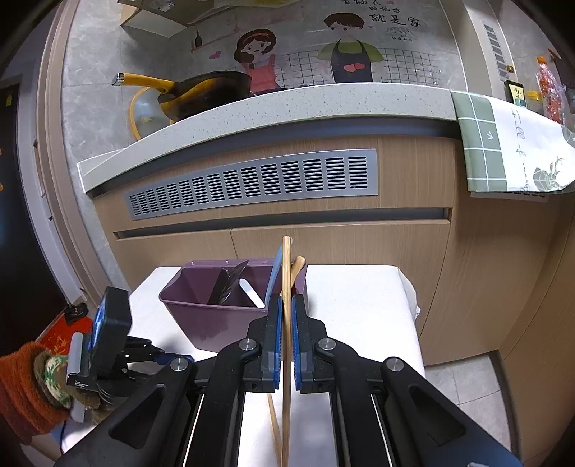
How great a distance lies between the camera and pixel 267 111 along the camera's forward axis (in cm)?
29.7

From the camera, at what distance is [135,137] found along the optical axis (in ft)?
2.059

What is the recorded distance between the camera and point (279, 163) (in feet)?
1.177

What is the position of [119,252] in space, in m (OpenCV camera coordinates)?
(-0.545, 0.027, 0.576)

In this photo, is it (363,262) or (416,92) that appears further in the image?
(363,262)

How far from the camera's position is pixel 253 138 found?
0.346 m

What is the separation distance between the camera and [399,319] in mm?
283

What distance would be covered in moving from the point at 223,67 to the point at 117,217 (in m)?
0.777

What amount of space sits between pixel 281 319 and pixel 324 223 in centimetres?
31.9

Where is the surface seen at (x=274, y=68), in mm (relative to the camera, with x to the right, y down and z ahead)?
(-51, -731, 704)

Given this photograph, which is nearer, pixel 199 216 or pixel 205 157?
pixel 205 157

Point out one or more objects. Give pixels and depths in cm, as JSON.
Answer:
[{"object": "wooden chopstick", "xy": [286, 273], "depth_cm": 13.1}]

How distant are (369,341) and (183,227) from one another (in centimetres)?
44.9

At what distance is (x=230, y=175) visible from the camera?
0.386 m

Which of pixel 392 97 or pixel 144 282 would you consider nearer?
pixel 392 97

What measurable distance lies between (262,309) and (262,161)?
0.257 meters

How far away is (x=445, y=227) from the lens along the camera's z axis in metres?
0.339

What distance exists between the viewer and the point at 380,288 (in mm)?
349
